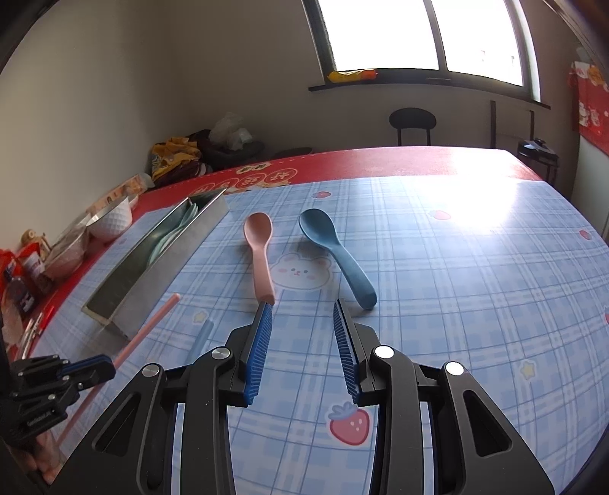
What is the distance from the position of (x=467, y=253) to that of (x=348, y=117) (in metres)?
1.14

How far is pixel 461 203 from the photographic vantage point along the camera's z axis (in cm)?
26.4

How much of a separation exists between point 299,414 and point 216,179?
60.1 centimetres

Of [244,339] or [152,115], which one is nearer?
[244,339]

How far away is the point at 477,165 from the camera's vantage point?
355 mm

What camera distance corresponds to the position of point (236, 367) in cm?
7.4

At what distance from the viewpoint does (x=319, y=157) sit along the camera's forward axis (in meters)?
0.53

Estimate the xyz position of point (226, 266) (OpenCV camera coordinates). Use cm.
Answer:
(-8.6, 1.5, 26.6)

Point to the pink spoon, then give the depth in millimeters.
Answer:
(261, 259), 228 millimeters

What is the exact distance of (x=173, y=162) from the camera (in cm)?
87.4

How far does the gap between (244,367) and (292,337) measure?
0.10 m

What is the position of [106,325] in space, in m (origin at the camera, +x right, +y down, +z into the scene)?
(-0.190, 0.071, 0.164)

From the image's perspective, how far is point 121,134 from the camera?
0.76 metres

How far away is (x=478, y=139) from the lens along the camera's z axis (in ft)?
3.04

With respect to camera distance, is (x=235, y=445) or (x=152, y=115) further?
(x=152, y=115)

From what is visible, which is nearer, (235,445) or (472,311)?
(235,445)

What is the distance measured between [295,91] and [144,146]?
0.84 m

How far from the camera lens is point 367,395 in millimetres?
63
